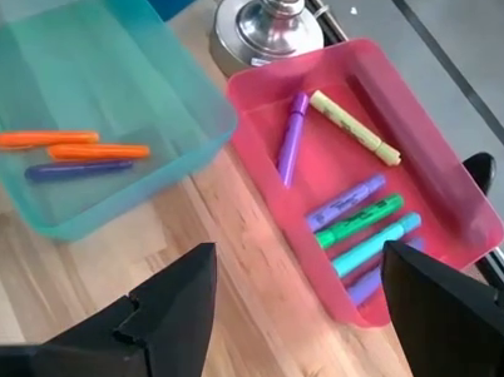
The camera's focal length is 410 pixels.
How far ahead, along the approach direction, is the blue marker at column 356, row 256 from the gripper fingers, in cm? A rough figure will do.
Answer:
Still 24 centimetres.
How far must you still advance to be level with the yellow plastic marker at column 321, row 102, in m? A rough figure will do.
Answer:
That'd be 0.36 metres.
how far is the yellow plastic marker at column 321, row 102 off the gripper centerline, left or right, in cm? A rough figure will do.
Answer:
My estimate is 5 centimetres right.
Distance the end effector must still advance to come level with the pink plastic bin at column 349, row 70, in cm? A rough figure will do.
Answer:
Around 39 centimetres forward.
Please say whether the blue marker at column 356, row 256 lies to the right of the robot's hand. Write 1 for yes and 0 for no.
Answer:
1
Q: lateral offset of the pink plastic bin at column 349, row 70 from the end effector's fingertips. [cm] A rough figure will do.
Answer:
Just about 9 centimetres right.
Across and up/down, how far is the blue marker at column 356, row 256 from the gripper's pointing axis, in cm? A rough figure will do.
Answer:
You'd move 8 centimetres right and 14 centimetres down.
